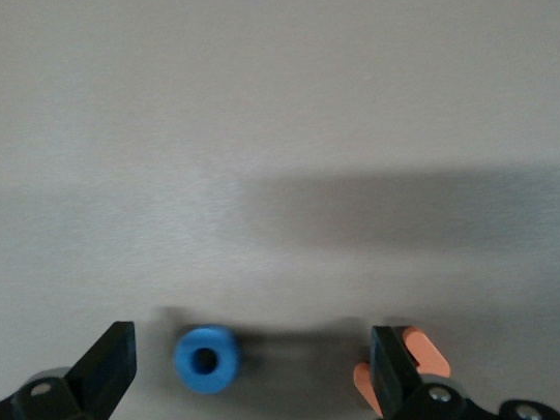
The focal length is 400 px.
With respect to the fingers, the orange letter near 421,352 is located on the right.
